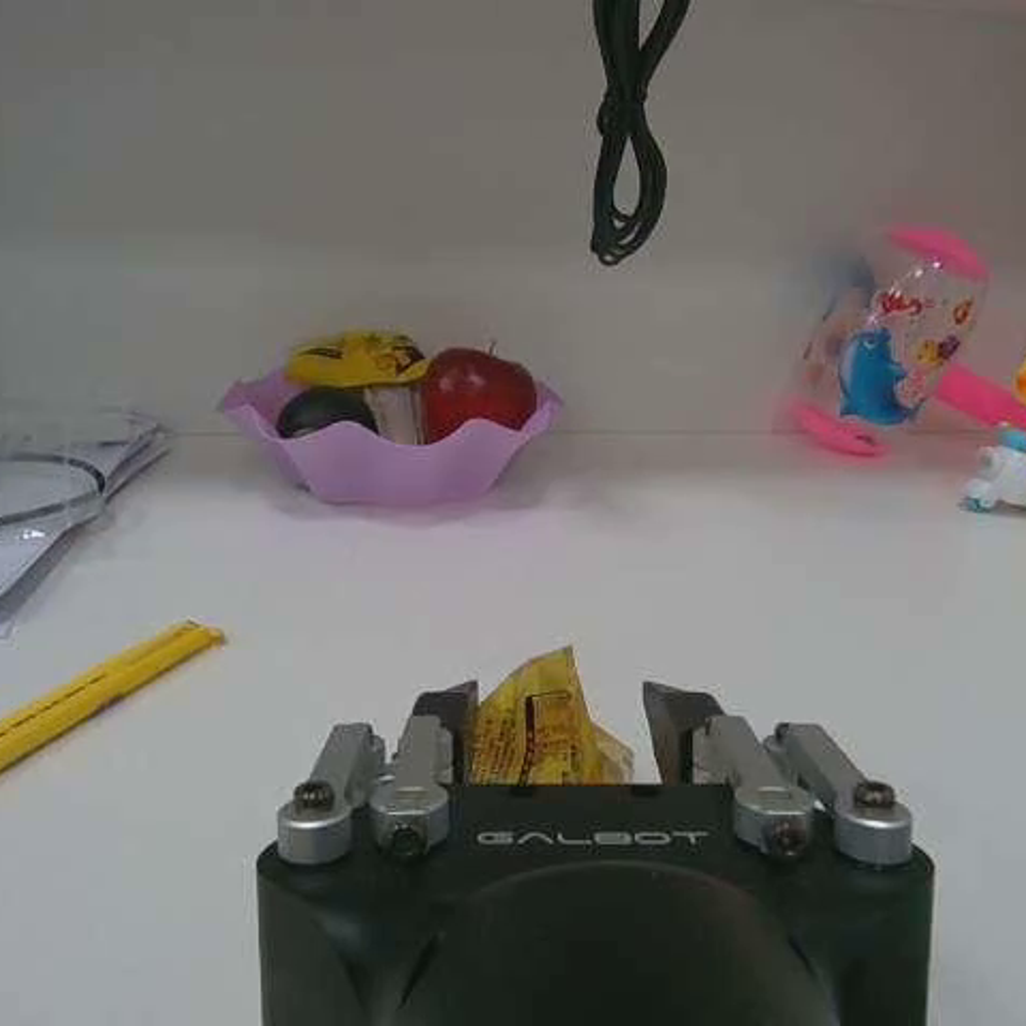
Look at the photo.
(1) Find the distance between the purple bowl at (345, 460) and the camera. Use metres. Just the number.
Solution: 0.465
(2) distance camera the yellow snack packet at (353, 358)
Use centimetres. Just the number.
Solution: 54.5
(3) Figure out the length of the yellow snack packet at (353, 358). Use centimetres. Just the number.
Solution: 8.8
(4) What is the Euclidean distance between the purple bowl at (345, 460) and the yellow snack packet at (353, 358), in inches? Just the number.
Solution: 4.3
